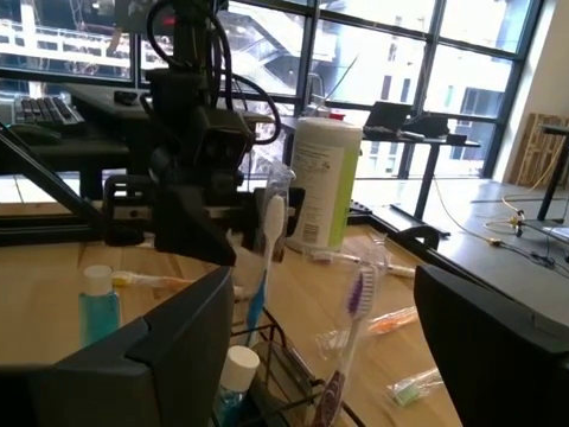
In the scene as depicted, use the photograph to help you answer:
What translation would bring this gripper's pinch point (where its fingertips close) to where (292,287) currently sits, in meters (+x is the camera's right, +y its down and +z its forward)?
(-0.002, 0.084, 0.421)

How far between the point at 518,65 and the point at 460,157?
1.24 m

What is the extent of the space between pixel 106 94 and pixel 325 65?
2932 mm

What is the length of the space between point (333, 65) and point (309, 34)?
0.37m

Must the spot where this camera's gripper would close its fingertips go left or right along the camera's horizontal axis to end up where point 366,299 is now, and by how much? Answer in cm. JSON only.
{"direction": "right", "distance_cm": 3.4}

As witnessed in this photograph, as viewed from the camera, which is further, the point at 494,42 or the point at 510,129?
the point at 510,129

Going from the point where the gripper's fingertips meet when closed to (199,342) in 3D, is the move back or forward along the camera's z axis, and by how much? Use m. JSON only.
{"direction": "back", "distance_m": 0.031}

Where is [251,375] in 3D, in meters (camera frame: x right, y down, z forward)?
(-0.021, 0.107, 0.255)

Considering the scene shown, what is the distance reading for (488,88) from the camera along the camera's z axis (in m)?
4.47

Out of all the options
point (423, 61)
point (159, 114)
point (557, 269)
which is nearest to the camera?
point (159, 114)

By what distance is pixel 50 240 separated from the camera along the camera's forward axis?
0.57m

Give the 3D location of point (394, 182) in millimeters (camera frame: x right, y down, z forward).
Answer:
(1142, -327, 3954)

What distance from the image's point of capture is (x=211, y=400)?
0.09 meters

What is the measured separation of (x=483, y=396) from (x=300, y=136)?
539mm

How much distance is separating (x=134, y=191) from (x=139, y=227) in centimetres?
3.1

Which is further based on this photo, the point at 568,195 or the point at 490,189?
the point at 490,189

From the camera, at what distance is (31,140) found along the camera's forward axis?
32.30 inches

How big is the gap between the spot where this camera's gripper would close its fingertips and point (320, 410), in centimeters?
15.2

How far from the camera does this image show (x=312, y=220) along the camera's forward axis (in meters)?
0.61

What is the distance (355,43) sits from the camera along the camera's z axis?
367.3 centimetres

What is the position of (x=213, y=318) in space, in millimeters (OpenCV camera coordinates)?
(-16, 23, 86)

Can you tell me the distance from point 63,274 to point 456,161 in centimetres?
491.5

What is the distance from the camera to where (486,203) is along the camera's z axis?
4.09m

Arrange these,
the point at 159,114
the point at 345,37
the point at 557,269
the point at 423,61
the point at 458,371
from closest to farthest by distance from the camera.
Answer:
the point at 458,371, the point at 159,114, the point at 557,269, the point at 345,37, the point at 423,61

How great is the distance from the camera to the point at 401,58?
390.0 centimetres

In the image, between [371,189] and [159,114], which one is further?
[371,189]

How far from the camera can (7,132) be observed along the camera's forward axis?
55.2cm
